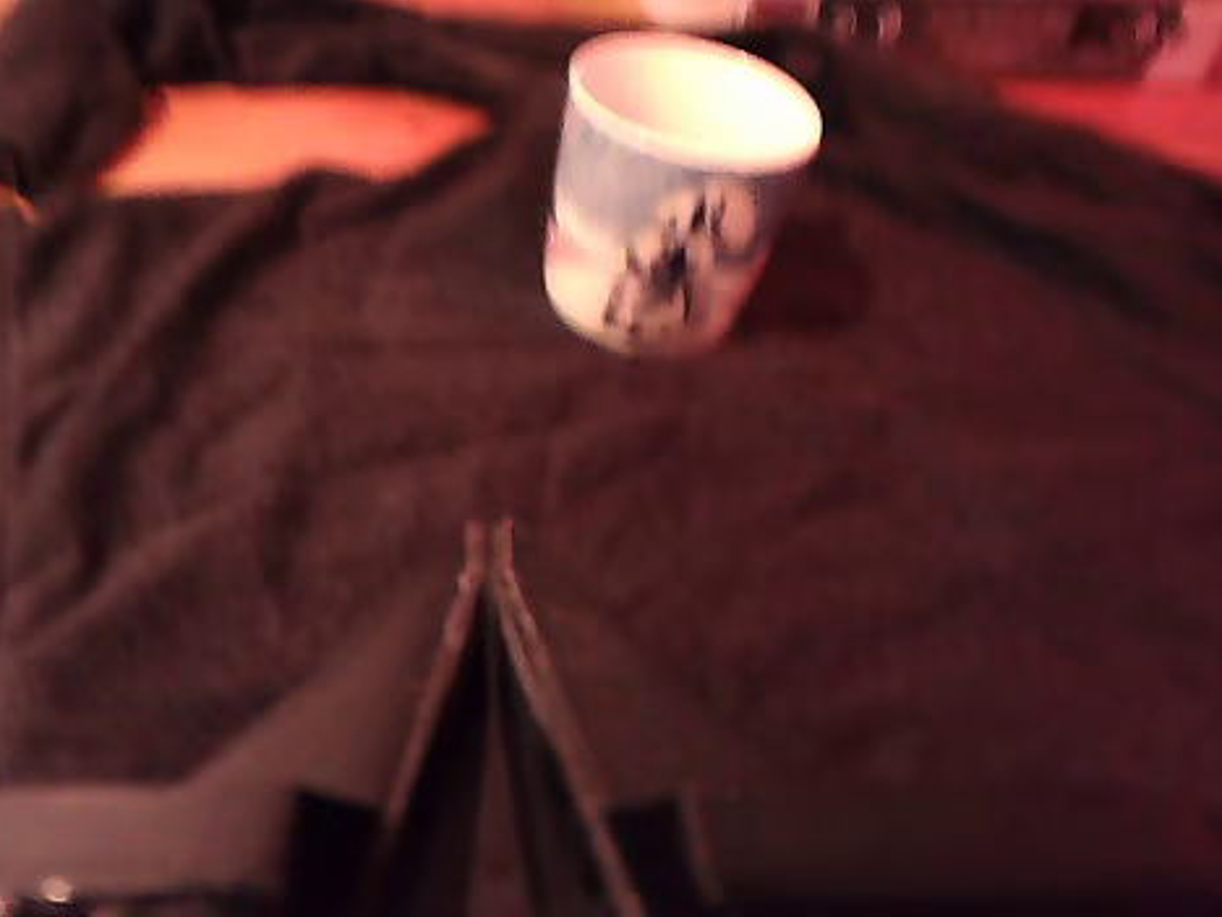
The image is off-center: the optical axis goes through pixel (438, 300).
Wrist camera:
Input: Provide the 3D position vector of the cup in the camera's frame, axes x right, y down, z forward, in centimeters.
Output: 7.2, -3.3, 36.4
